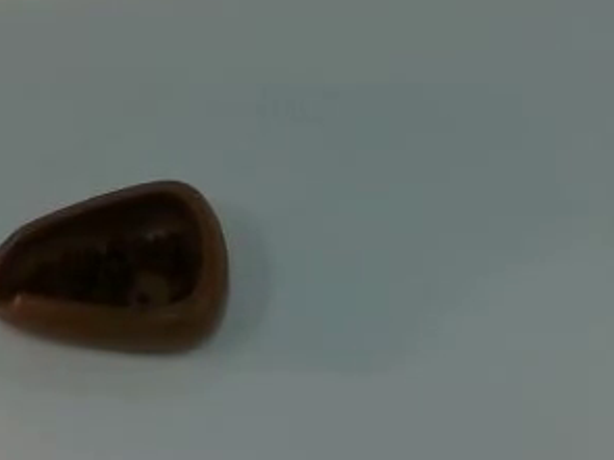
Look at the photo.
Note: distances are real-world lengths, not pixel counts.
Let me check the distance from pixel x=284, y=298 to pixel x=217, y=263. Reply in plain English.
Measured point to point, pixel x=284, y=298 and pixel x=217, y=263 are 3.2 cm apart.
Which one's nearer, pixel x=587, y=17 or pixel x=217, y=263? Reply in plain English.
The nearer to the camera, of pixel x=587, y=17 and pixel x=217, y=263, is pixel x=217, y=263.
Depth estimate for pixel x=577, y=240, please. Reply in plain English.
The depth of pixel x=577, y=240 is 51.6 cm.
How much farther from the camera is pixel x=128, y=9 than pixel x=284, y=298? Reply in plain English.
Pixel x=128, y=9 is more remote from the camera than pixel x=284, y=298 by 12.7 cm.
How far back from the lens is pixel x=140, y=230? Reply in plain English.
Pixel x=140, y=230 appears at a camera distance of 50.7 cm.
